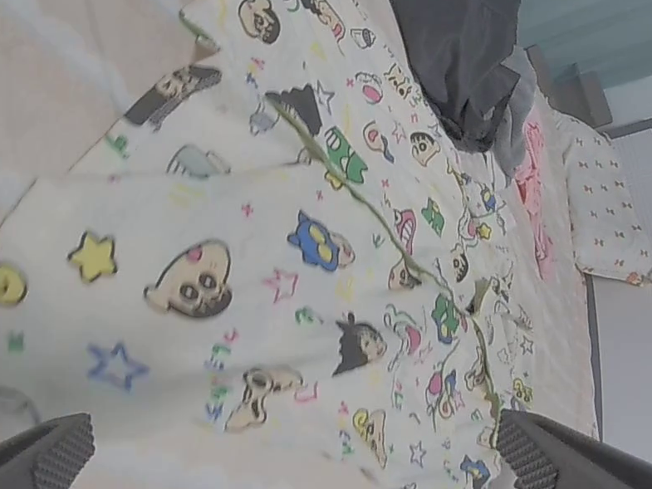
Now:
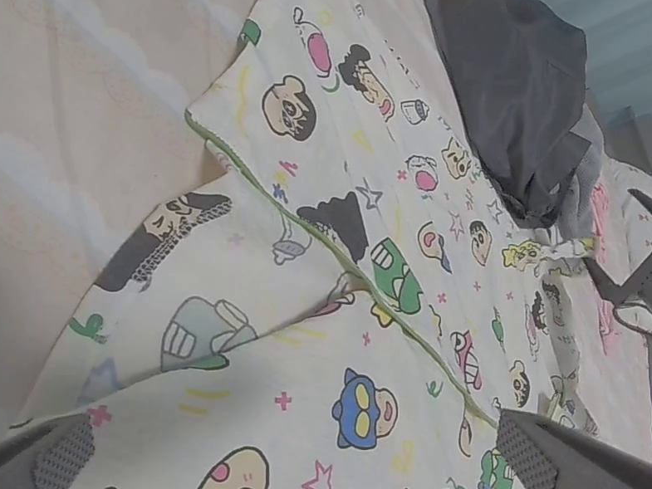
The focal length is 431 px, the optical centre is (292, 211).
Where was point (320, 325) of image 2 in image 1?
[280, 172]
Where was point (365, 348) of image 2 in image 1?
[318, 202]
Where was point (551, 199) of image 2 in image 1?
[484, 124]
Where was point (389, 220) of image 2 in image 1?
[338, 114]
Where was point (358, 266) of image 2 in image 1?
[314, 140]
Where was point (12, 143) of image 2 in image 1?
[57, 22]
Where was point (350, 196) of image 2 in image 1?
[308, 88]
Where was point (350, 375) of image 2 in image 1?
[304, 217]
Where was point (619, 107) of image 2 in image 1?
[565, 63]
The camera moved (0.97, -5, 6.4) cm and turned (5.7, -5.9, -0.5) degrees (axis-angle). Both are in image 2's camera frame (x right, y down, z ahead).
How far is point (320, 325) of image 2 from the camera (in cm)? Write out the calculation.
In image 1: (280, 172)
Lens distortion: small
Without the rotation = (280, 172) rotated by (-5.7, 5.9, 0.5) degrees = (325, 215)
Parallax in y = 215 - 325 = -110 px
Pixels from centre = 215 - 211 = 4 px
Depth = (focal length · move down - pixels from centre · move ahead) / parallax = (431 · (-5) - 4 · 6.4) / (-110) = (-2155 - 25.6) / (-110) = -2180.6 / (-110) = 19.8 cm
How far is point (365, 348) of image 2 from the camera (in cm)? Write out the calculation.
In image 1: (318, 202)
Lens distortion: small
Without the rotation = (318, 202) rotated by (-5.7, 5.9, 0.5) degrees = (363, 246)
Parallax in y = 246 - 348 = -102 px
Pixels from centre = 246 - 211 = 35 px
Depth = (focal length · move down - pixels from centre · move ahead) / parallax = (431 · (-5) - 35 · 6.4) / (-102) = (-2155 - 224) / (-102) = -2379 / (-102) = 23.3 cm
